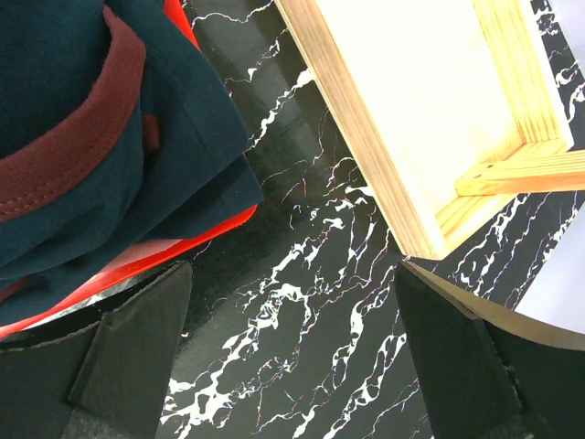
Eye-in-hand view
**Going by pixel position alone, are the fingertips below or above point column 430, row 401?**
Above.

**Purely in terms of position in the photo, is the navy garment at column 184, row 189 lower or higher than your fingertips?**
Higher.

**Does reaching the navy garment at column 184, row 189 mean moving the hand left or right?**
Left.

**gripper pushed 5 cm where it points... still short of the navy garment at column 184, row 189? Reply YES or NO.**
NO.

